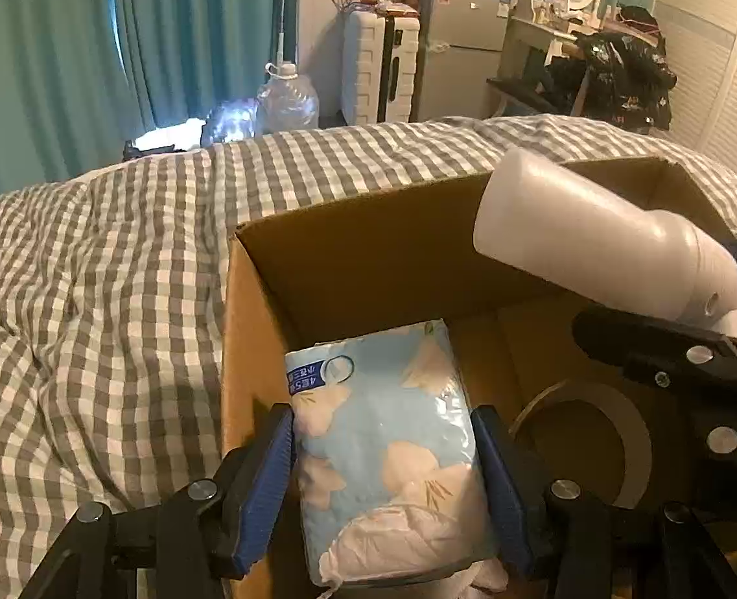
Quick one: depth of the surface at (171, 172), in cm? About 34.7 centimetres from the camera.
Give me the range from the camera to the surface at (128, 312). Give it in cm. Somewhere near 23.6 centimetres.
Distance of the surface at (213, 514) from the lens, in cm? It's roughly 6.9 centimetres from the lens.
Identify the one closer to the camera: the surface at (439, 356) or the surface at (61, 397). The surface at (439, 356) is nearer.
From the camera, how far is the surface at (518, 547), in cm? Looks like 6.4 centimetres.
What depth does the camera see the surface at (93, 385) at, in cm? The camera is 19.4 centimetres from the surface at (93, 385).
